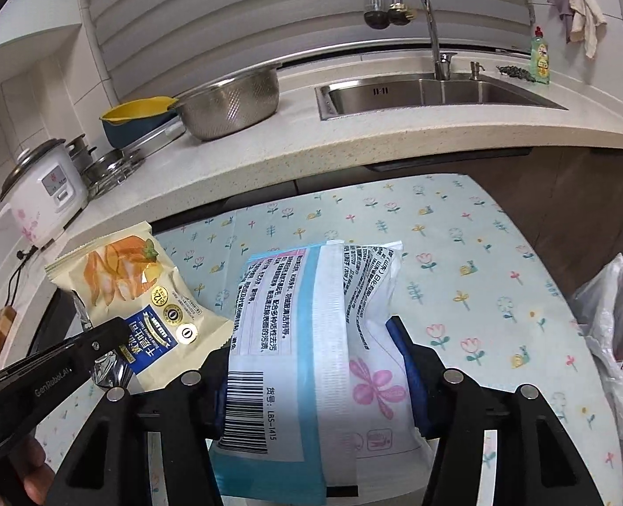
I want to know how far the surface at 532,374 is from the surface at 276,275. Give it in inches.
8 inches

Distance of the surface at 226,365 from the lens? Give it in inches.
3 inches

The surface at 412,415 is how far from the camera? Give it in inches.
3 inches

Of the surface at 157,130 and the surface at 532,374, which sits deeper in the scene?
The surface at 157,130

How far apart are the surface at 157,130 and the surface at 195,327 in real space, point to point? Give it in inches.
28 inches

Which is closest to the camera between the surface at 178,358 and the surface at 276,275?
The surface at 276,275

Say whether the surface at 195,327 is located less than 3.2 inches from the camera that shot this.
No

